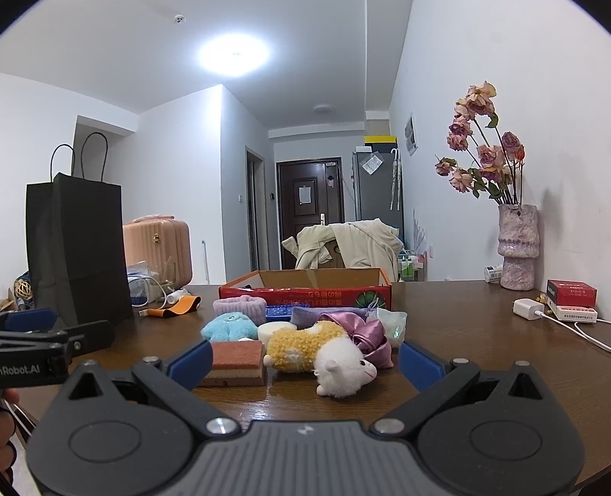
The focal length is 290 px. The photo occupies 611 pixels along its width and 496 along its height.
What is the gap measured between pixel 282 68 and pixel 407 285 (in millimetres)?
2901

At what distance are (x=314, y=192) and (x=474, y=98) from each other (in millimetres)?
4576

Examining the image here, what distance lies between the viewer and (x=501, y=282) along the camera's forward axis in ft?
2.278

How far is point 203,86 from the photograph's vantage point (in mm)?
2887

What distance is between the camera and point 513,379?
6.2 centimetres

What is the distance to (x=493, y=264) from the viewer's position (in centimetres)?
94.4

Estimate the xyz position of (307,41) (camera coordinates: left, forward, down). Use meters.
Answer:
(-0.011, 2.219, -1.998)

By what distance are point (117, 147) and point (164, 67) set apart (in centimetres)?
153.6

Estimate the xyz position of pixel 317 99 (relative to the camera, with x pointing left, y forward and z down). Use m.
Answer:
(-0.166, 3.585, -2.071)

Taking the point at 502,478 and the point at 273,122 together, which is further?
the point at 273,122

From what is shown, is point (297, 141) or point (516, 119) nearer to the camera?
point (516, 119)

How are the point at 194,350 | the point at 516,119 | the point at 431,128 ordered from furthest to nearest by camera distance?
1. the point at 431,128
2. the point at 516,119
3. the point at 194,350

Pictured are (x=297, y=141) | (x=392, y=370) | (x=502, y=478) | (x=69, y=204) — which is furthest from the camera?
(x=297, y=141)

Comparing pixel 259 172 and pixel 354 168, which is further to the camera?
pixel 259 172

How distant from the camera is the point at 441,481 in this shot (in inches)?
1.31

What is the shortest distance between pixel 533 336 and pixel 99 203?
87.7 centimetres

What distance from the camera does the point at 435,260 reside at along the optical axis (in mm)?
1855

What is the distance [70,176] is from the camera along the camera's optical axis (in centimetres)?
40.1

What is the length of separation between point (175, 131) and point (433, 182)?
9.558 ft

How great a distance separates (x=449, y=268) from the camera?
1.548m

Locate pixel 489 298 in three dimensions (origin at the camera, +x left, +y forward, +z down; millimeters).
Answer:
(-451, 589, 113)

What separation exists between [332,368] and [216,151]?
10.320ft

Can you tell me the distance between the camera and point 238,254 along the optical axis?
346.9 cm
